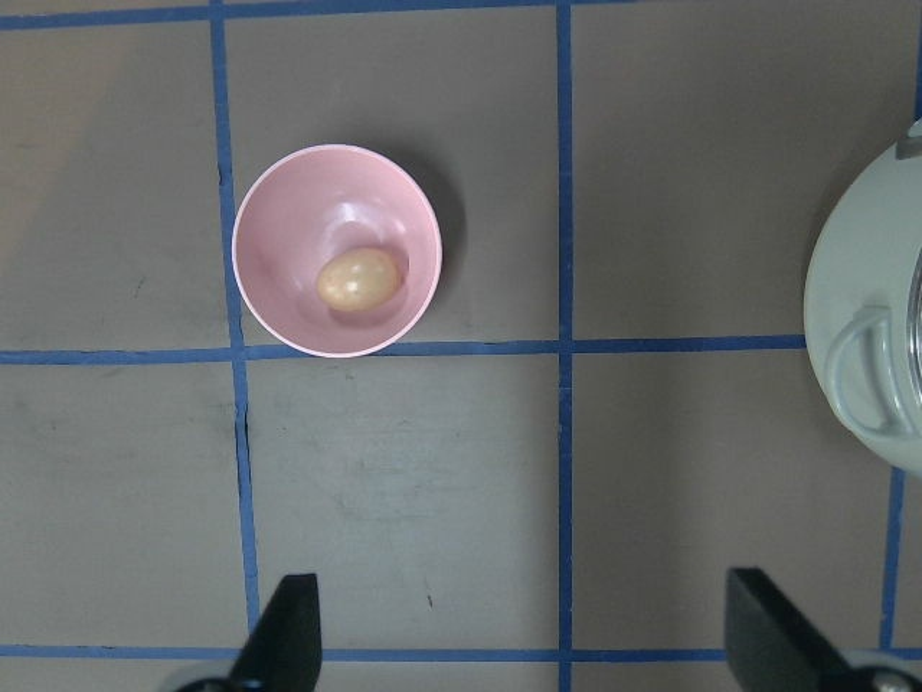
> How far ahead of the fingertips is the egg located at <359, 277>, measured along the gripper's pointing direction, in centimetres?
29.9cm
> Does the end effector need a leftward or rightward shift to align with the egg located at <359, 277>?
Left
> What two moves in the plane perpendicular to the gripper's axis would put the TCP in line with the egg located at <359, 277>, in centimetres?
8.4cm left and 7.4cm up
